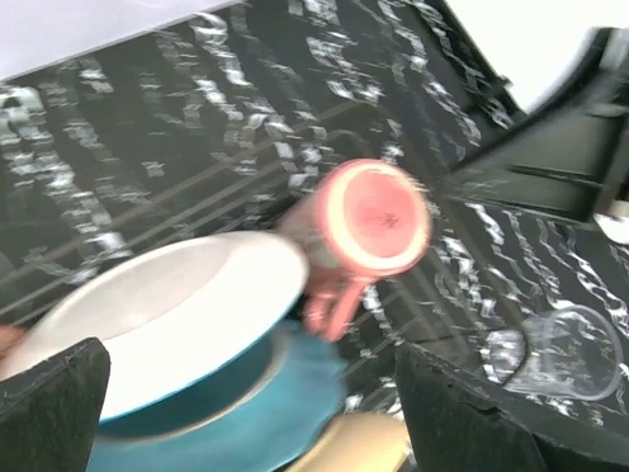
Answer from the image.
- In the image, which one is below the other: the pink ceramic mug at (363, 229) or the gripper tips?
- The gripper tips appear below the pink ceramic mug at (363, 229) in the image.
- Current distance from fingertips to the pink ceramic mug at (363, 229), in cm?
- My estimate: 21.8 centimeters.
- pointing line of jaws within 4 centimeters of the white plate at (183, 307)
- no
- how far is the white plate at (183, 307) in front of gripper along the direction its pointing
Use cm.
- It's 7.6 centimeters.
